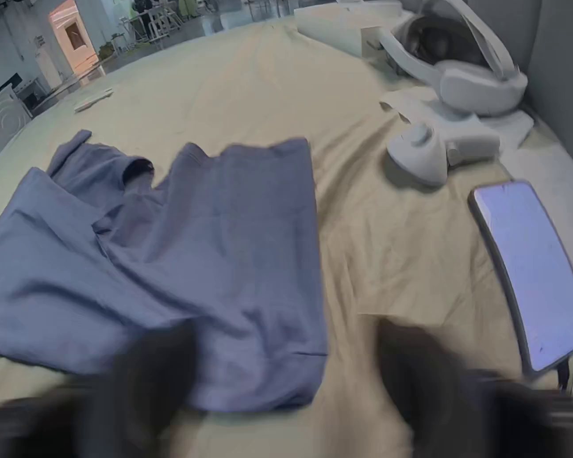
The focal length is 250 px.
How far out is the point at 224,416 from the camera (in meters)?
0.121

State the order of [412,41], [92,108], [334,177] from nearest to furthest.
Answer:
[334,177] < [412,41] < [92,108]

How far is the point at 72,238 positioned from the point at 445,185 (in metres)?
0.368

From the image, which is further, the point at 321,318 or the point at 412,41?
the point at 412,41

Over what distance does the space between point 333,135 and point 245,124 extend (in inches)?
4.28

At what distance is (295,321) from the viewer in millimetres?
141

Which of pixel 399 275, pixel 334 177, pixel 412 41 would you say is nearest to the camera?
pixel 399 275

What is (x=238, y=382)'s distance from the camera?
0.122 m

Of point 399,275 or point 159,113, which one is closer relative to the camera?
point 399,275

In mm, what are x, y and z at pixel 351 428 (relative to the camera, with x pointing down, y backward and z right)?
(113, -110, 36)

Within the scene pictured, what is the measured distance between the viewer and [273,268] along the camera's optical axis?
0.165 m

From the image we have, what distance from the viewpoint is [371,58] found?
1.201ft

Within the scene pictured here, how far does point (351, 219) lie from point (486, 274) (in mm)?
114

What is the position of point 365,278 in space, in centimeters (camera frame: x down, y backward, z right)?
(3.4, -16.2, 5.2)

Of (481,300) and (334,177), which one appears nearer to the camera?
(481,300)

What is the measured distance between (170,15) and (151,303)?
21.076 feet

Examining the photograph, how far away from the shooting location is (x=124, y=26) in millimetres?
3802

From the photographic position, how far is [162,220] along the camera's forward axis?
201 millimetres

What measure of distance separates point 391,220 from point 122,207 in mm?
246

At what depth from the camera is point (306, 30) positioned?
473 millimetres

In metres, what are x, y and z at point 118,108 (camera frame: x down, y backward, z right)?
(-0.254, -0.420, -0.361)

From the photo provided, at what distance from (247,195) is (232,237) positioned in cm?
4.3

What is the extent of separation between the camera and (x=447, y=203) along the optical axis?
0.186m
